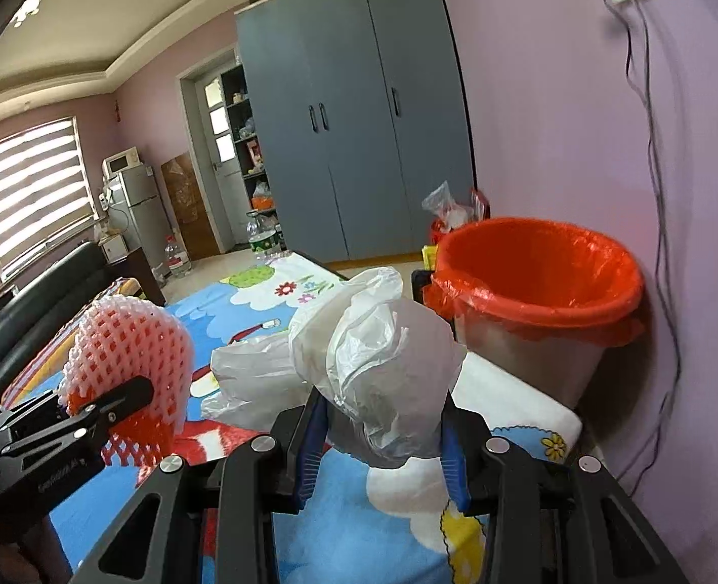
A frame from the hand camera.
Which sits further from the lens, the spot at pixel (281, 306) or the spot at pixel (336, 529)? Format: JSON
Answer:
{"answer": "spot at pixel (281, 306)"}
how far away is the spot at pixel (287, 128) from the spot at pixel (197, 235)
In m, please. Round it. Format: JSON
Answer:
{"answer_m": 2.1}
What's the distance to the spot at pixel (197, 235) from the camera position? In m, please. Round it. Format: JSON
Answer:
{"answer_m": 3.1}
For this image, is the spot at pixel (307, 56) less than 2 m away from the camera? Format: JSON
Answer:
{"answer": true}
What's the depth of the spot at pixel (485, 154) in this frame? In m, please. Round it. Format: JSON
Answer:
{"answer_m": 1.2}
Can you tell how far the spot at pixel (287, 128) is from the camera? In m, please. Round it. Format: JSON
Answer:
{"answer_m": 1.6}
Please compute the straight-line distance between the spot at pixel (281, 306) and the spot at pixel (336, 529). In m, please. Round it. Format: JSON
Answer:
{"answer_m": 0.3}
